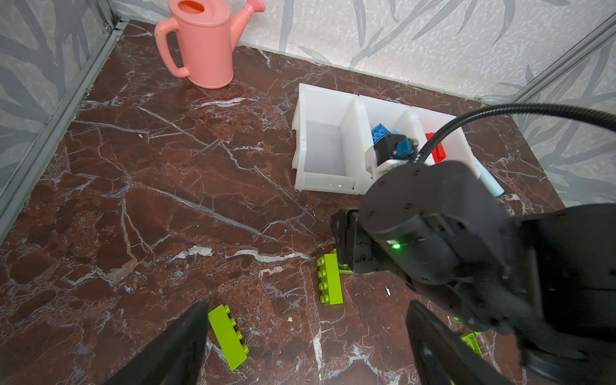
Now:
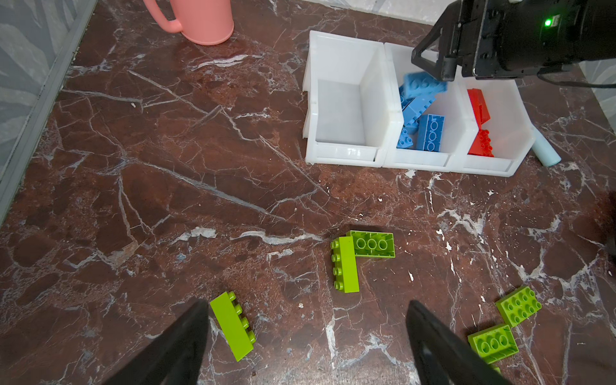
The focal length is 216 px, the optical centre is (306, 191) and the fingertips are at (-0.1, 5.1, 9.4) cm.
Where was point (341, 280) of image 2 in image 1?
[326, 293]
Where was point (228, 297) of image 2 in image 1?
[223, 310]
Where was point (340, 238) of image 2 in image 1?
[325, 255]
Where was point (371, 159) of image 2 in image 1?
[350, 188]
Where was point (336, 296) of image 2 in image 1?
[322, 310]
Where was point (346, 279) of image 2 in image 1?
[331, 292]
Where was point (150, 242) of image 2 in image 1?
[149, 260]
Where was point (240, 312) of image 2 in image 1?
[234, 324]
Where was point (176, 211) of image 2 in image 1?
[175, 231]
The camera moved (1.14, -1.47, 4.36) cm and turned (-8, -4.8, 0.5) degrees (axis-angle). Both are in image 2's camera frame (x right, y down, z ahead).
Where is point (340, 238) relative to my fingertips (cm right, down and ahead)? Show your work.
Same point in image 1: (325, 255)
Lens distortion: small, but non-square pixels can throw off triangulation
Depth by eye ~ 28.3 cm
Right of the camera ~ 4.4 cm
Down from the camera ~ 5.8 cm
From the fingertips = (right, down, depth) - fingertips = (4.4, 5.8, 28.3) - (-0.1, 5.1, 9.4) = (4.5, 0.7, 18.9) cm
Between the fingers? no
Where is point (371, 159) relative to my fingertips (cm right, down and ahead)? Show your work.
Same point in image 1: (350, 188)
Lens distortion: small
With the camera's turn undone = (350, 188) rotated by (8, 4.8, -0.5) degrees = (370, 157)
Disparity in y = 157 - 159 = -2 px, too small to triangulate
Depth by eye ~ 32.4 cm
Right of the camera ~ 9.6 cm
Down from the camera ~ -4.5 cm
From the fingertips = (right, down, depth) - fingertips = (9.6, -4.5, 32.4) - (-0.1, 5.1, 9.4) = (9.7, -9.6, 23.0) cm
Between the fingers? no
